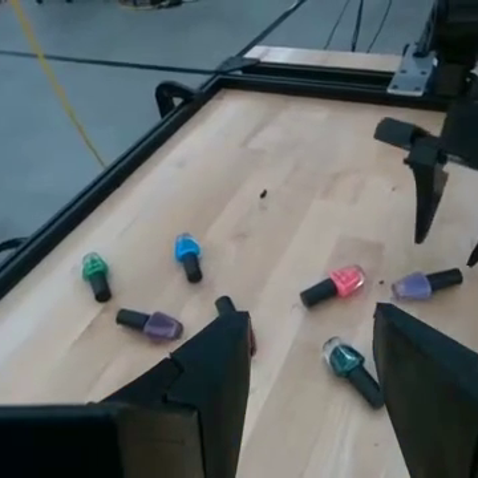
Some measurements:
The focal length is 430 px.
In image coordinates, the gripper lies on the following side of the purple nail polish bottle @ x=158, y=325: right.
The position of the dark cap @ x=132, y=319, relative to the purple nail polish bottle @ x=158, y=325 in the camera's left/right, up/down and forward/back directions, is 0.026 meters to the left, 0.004 meters up and 0.009 meters forward.
